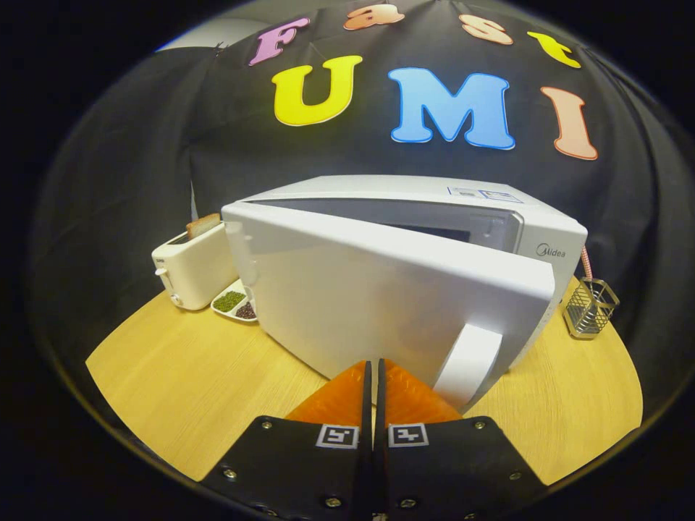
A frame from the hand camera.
ok so the cream toaster at column 191, row 271 and the white vertical handle at column 470, row 361, which one is further away from the camera in this shot
Answer: the cream toaster
I'd like the distance from the camera to the small white divided dish at column 234, row 299.
Answer: 47.1 centimeters
Which has the lower depth value, the point at column 218, row 215 or the point at column 245, row 425?
Answer: the point at column 245, row 425
what's the gap in depth from the point at column 428, row 240 to the point at column 532, row 401
Answer: 6.2 centimeters
Can you tell how far the white microwave at column 544, row 246 is from the camera?
Answer: 14.8 centimeters
Is the point at column 500, row 323 or the point at column 207, row 299 the nearer one?
Answer: the point at column 500, row 323
